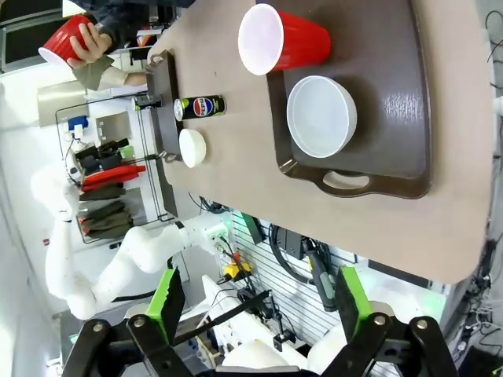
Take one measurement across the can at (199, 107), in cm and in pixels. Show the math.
Physical span ≈ 4.6 cm
Endpoints: (198, 97), (201, 117)
Apparent span = sqrt((201 - 198)^2 + (117 - 97)^2) = 20 px
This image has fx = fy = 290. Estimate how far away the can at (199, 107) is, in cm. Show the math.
Depth = focal length * physical span / apparent span = 290 * 4.6 / 20 = 66.7 cm
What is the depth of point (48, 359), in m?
2.575
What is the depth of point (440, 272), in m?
0.325
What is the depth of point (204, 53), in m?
0.674
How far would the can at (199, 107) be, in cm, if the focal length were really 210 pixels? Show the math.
Depth = focal length * physical span / apparent span = 210 * 4.6 / 20 = 48.3 cm
